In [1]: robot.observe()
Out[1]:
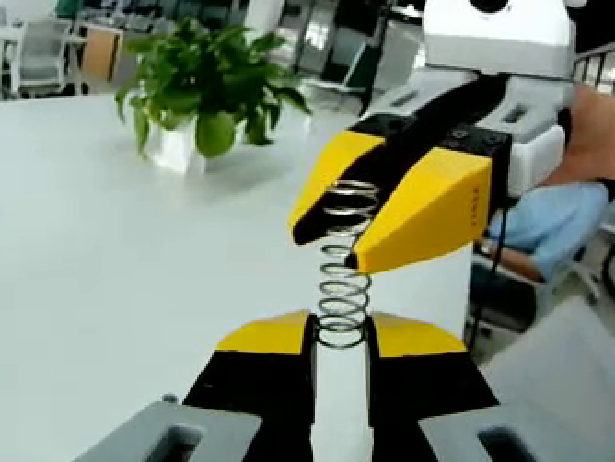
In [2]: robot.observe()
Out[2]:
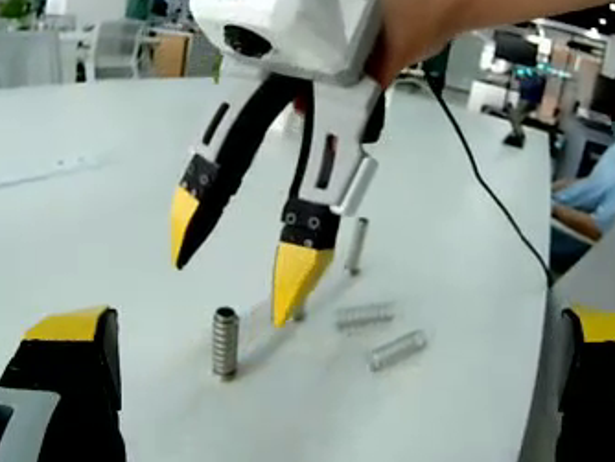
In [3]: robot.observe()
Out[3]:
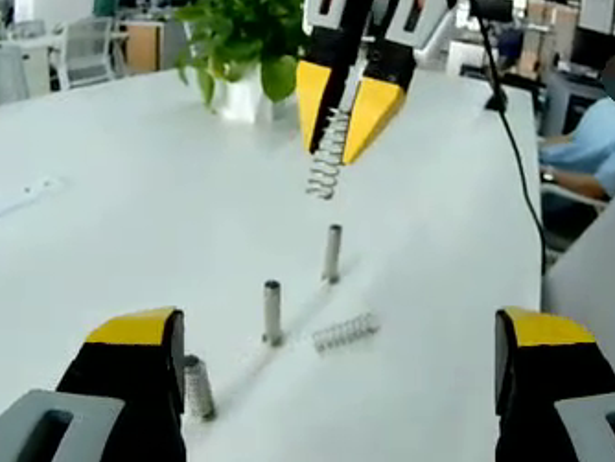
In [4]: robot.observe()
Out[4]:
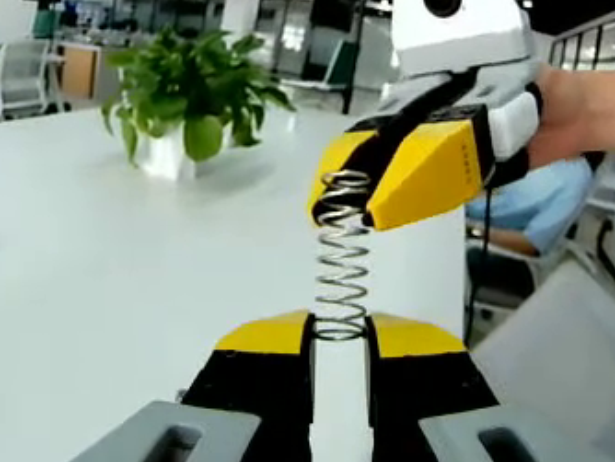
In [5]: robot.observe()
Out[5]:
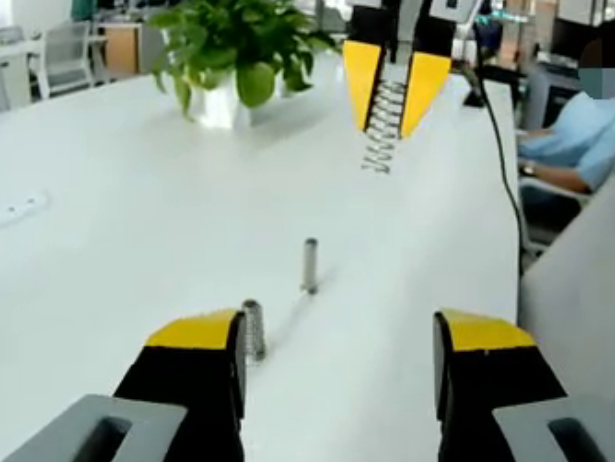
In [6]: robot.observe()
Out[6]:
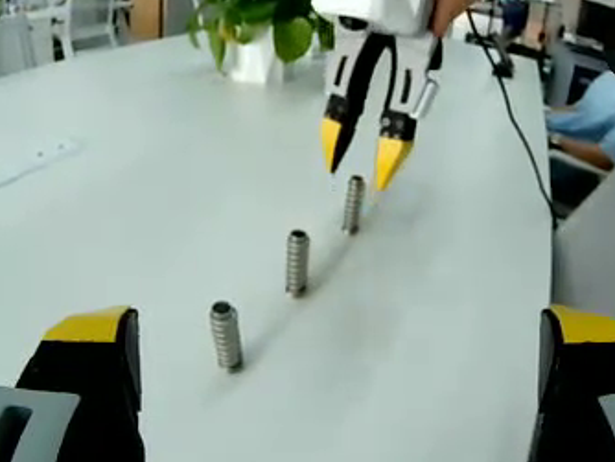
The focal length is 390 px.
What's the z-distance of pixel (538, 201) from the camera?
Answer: Its depth is about 44.3 cm.
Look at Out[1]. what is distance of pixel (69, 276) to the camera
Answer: Pixel (69, 276) sits about 38.9 cm away.
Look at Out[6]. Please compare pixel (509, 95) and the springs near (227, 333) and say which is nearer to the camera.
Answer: The springs near (227, 333) is closest.
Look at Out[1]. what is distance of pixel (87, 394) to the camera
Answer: Maybe 27.5 cm.
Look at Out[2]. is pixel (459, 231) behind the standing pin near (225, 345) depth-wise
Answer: yes
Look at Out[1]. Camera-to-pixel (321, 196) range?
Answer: I'd say 12.8 cm.
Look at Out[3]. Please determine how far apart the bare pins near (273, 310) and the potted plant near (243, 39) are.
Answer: Estimated: 53.6 cm.
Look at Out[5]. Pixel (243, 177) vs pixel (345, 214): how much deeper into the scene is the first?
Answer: Pixel (243, 177) is 7.8 cm farther back.
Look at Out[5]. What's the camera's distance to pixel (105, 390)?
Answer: It's roughly 25.3 cm from the lens.
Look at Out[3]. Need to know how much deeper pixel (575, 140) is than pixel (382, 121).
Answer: Pixel (575, 140) sits 81.1 cm further back.
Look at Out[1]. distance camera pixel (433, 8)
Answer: The camera is 17.1 cm from pixel (433, 8).
